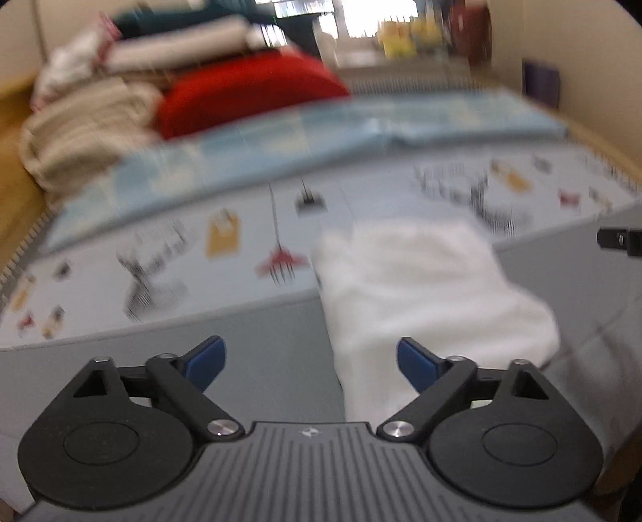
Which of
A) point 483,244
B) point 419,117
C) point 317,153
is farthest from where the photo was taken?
point 419,117

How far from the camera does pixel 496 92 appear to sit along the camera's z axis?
89.1 cm

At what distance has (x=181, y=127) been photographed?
75.7cm

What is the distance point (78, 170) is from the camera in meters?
0.74

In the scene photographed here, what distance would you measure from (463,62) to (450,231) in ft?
4.63

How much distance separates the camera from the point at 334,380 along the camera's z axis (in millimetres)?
300

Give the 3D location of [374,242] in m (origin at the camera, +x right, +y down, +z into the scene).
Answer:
(0.077, -0.031, 0.362)

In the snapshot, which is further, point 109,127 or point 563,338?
point 109,127

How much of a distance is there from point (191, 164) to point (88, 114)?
1.516ft

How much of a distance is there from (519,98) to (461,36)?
19.36 inches

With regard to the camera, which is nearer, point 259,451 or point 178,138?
point 259,451

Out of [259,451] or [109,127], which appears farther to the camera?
[109,127]

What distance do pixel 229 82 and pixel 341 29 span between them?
1.61 m

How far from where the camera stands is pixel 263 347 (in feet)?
1.12

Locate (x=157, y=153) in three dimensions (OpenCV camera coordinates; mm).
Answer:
(-460, -338, 749)

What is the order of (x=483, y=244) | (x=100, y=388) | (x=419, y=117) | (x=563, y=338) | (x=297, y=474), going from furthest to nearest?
(x=419, y=117)
(x=483, y=244)
(x=563, y=338)
(x=100, y=388)
(x=297, y=474)

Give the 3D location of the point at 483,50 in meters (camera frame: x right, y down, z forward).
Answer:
(0.903, -1.149, 1.063)

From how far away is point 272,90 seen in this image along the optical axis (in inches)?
28.96

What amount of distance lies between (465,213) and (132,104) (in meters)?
0.97

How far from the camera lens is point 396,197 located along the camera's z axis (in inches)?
21.02

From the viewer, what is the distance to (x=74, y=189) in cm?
77.0

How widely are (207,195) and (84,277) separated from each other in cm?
34.5

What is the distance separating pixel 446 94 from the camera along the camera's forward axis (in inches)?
34.47
